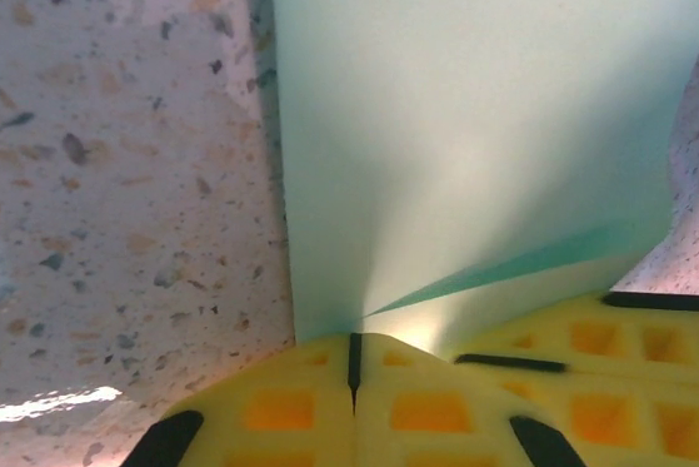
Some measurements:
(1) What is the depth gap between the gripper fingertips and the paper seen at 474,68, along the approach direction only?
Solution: Around 0.9 cm to go.
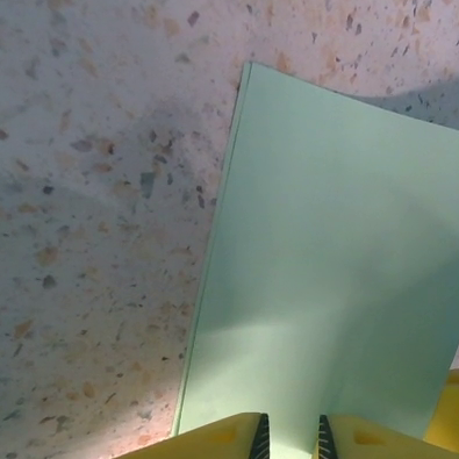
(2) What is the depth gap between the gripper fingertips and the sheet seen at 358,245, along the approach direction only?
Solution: Around 3.6 cm to go.
